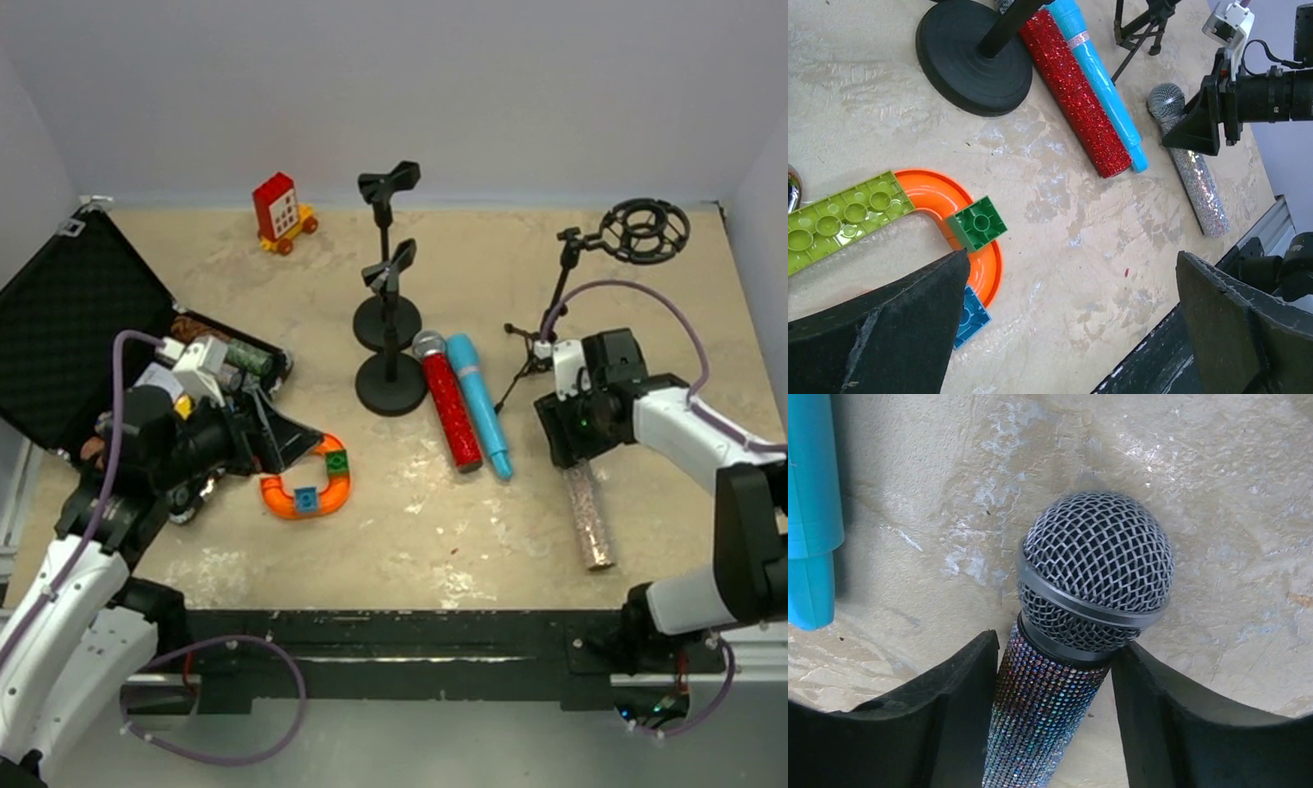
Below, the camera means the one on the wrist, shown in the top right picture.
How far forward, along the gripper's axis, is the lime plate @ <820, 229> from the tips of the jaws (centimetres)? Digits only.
4.7
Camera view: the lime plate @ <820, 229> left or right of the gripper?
left
